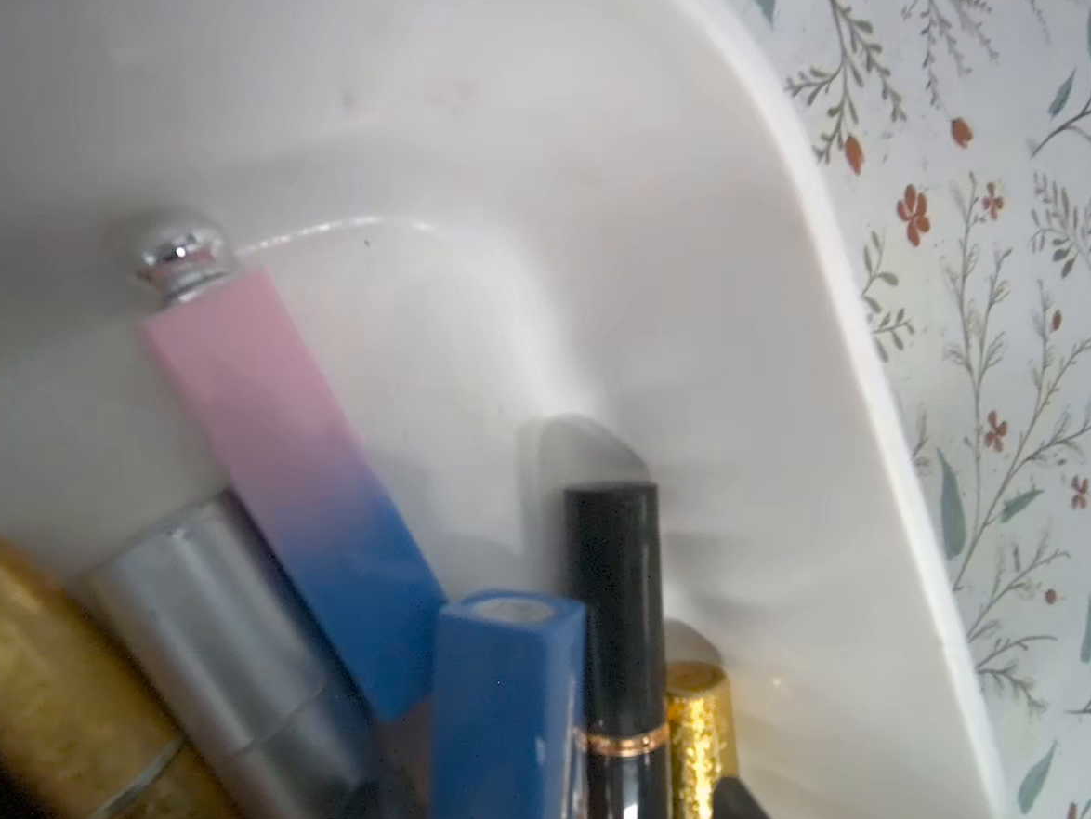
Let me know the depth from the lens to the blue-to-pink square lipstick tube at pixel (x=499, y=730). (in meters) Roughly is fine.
0.09 m
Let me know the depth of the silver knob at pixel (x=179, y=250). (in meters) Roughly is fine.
0.08 m
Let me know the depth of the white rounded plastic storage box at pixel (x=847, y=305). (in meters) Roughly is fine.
0.08 m
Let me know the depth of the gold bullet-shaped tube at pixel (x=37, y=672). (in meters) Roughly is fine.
0.08 m
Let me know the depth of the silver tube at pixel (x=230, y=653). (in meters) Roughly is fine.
0.09 m
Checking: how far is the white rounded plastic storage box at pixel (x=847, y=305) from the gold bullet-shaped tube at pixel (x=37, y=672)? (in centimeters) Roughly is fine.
12 cm
